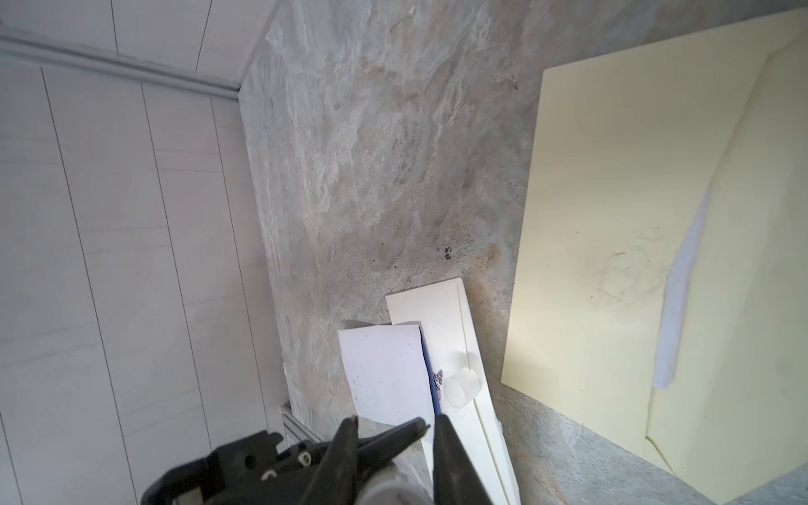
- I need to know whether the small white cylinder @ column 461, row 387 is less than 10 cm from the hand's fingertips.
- No
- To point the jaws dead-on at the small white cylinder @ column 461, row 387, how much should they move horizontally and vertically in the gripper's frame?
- Right: 6.8 cm, then down: 11.6 cm
